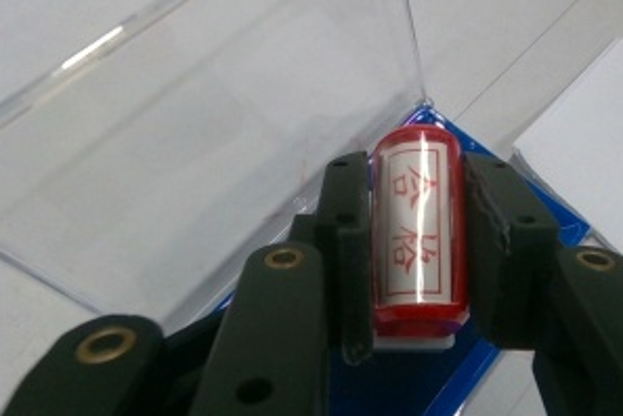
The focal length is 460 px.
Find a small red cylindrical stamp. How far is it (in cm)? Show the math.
Pixel: (418, 265)
Edge pixels: (420, 125), (420, 337)
Apparent span = 337 - 125 = 212 px
Physical span ≈ 5.0 cm
Distance = focal length × physical span / apparent span = 460 × 5.0 / 212 = 10.8 cm
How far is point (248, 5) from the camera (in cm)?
21.9
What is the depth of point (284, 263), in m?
0.080
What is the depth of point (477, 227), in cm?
9.9
